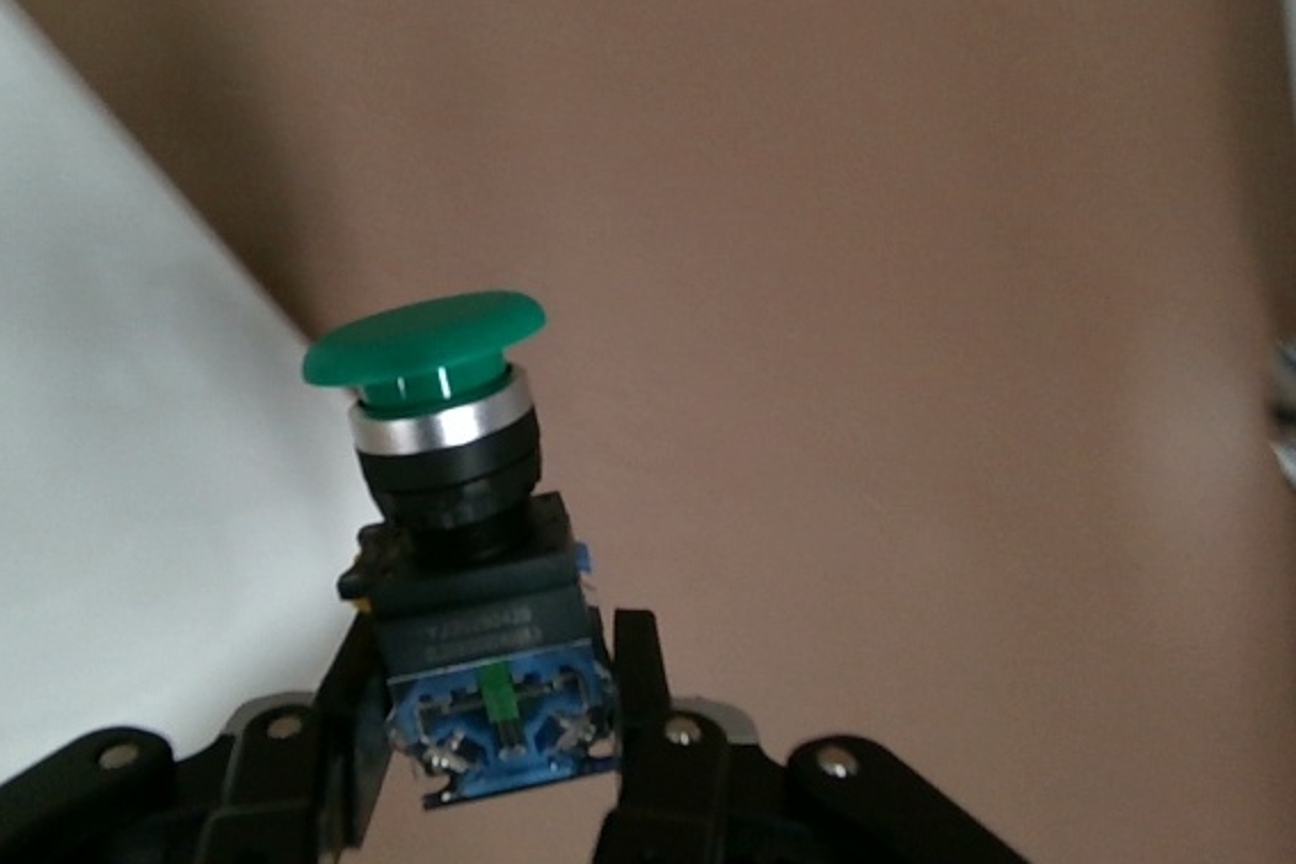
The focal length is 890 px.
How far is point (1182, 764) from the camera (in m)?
0.464
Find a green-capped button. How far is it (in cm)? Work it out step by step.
Pixel: (424, 357)
Opposite edges: (317, 383), (541, 327)
Apparent span = sqrt((541 - 317)^2 + (383 - 327)^2) = 231 px
Physical span: about 3.7 cm
Depth = focal length * physical span / apparent span = 890 * 3.7 / 231 = 14.3 cm
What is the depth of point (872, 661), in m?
0.422
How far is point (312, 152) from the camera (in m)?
0.356
